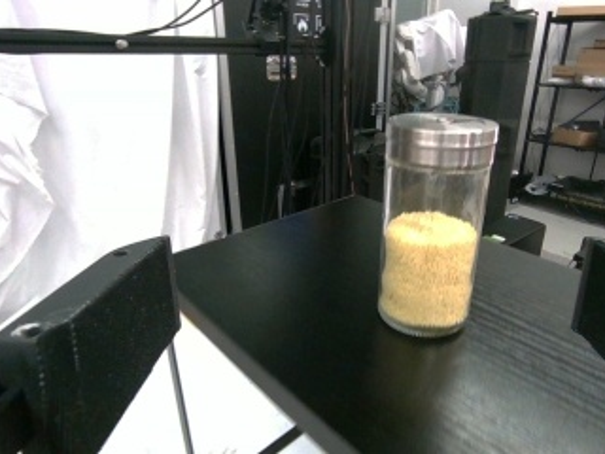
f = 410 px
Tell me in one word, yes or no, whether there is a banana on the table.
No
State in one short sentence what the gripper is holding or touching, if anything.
The gripper isn't holding or touching anything.
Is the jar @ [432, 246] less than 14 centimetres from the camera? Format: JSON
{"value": false}
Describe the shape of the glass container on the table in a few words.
An upright cylinder
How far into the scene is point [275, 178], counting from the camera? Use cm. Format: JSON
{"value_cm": 208.7}
